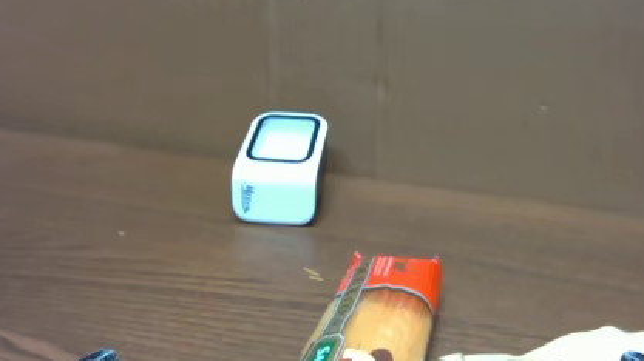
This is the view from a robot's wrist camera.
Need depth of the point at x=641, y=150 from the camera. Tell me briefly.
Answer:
Approximately 21 inches.
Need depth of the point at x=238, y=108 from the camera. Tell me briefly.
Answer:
Approximately 28 inches.
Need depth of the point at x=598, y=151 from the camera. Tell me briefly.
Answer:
Approximately 22 inches.
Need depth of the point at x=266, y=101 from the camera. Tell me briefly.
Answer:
Approximately 27 inches.
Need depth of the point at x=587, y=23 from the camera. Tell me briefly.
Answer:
Approximately 20 inches.
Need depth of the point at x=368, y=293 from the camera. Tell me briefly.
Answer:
Approximately 14 inches.
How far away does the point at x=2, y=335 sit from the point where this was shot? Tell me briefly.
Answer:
That's 15 inches.
